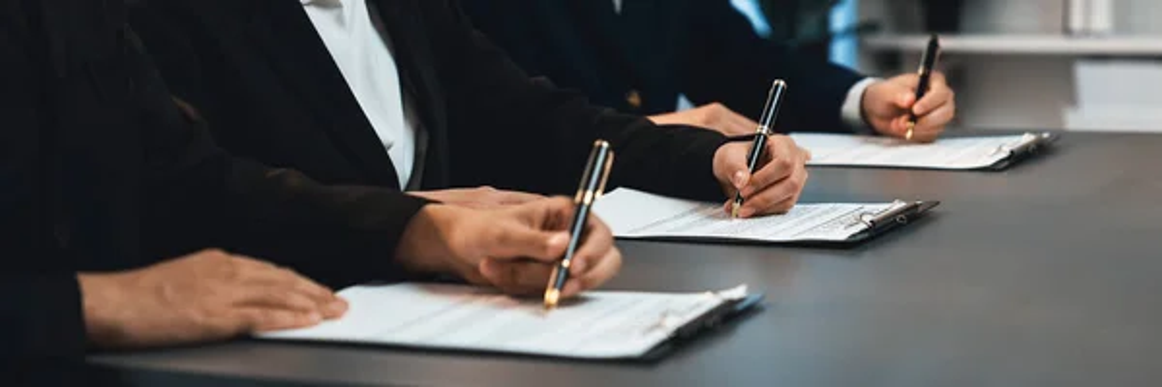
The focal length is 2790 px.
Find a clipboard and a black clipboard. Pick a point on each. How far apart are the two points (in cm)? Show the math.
Clipboard: pixel (642, 353), depth ≈ 189.1 cm
Black clipboard: pixel (643, 358), depth ≈ 188.4 cm
Gap in the image plane ≈ 0.4 cm
Depth gap = 189.1 − 188.4 = 0.7 cm
Straight-line distance = √(gap in the image plane² + depth gap²) = √(0.4² + 0.7²) = 0.8 cm
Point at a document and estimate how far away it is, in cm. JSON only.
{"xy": [510, 322], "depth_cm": 200.4}
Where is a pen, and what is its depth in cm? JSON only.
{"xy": [580, 215], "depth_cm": 207.3}
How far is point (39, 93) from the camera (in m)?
2.138
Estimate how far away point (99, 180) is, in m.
2.169
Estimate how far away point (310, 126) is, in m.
2.551
